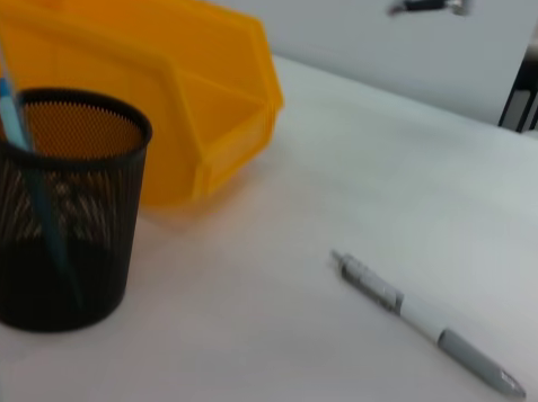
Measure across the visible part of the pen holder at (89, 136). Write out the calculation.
True span ~ 12.7 cm
Edges: (62, 330), (67, 91)
Span in pixels = sqrt((67 - 62)**2 + (330 - 91)**2) = 239 px
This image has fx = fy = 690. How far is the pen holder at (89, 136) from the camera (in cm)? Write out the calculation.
Depth = focal length * true span / span in pixels = 690 * 12.7 / 239 = 36.7 cm
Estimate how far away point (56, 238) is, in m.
0.337
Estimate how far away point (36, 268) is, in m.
0.342
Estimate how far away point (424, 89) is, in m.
0.838
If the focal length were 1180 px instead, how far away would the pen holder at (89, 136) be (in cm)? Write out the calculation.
Depth = focal length * true span / span in pixels = 1180 * 12.7 / 239 = 62.7 cm
